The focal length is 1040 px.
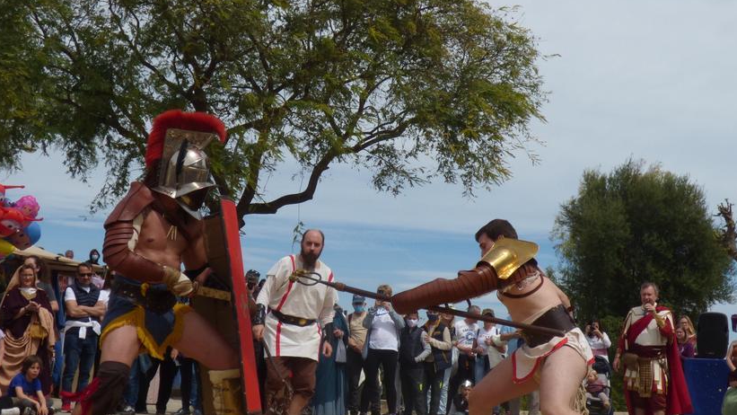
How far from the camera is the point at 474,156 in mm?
24772

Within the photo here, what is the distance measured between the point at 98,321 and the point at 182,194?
6.48 meters

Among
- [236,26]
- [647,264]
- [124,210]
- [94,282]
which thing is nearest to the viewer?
[124,210]

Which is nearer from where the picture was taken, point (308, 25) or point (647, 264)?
point (308, 25)

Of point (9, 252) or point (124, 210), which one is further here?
point (9, 252)

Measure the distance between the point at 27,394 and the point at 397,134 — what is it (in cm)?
1535

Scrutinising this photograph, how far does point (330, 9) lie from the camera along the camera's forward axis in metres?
23.9

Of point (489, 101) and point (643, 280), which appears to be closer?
point (489, 101)

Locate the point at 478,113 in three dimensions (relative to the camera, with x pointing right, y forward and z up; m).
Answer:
(2.60, 24.58, 2.21)

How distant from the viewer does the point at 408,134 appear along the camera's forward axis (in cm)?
2513

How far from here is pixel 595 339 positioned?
15717 millimetres

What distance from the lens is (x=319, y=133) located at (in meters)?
23.2

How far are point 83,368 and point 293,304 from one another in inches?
160

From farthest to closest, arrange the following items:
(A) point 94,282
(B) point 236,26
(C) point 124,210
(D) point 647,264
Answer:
(D) point 647,264, (B) point 236,26, (A) point 94,282, (C) point 124,210

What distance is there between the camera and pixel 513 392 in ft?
21.7

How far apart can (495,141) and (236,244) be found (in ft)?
63.0

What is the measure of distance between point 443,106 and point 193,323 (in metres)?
18.7

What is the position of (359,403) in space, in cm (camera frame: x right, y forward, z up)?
(-12, 1337, -254)

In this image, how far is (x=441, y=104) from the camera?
24.4m

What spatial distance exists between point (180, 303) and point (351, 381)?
7.12 meters

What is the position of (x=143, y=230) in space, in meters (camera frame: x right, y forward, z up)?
(-1.34, 6.14, -0.14)

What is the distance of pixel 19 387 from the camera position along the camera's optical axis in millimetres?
10792

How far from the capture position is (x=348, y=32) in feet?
79.3
